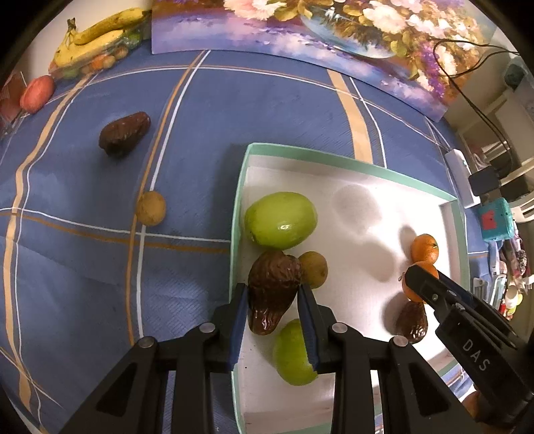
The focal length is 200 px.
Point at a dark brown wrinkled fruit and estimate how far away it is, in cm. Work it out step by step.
Location: (275, 276)
Opposite edges: (248, 284), (292, 301)
Size in the image = √((292 − 248)² + (301 − 284)²) = 47 px
True size ≈ 2.8 cm
Distance = focal length × true size / size in the image = 200 × 2.8 / 47 = 11.9 cm
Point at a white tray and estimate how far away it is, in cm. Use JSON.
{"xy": [371, 210], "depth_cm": 18.5}
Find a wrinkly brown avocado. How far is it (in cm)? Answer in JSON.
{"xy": [412, 323], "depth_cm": 13.9}
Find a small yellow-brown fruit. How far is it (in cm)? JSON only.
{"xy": [151, 208], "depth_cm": 12.6}
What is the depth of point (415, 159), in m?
0.227
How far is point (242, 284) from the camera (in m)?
0.114
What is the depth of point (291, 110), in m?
0.192
